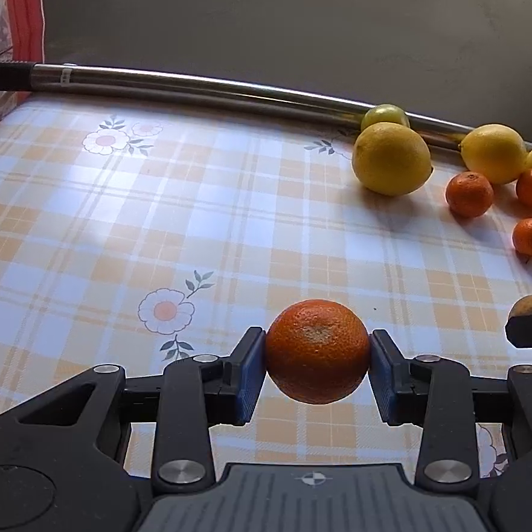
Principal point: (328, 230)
I need the 3D location of the lemon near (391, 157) in the camera's coordinate frame (x right, y down, z forward). What is it in m?
(0.057, -0.054, 0.325)
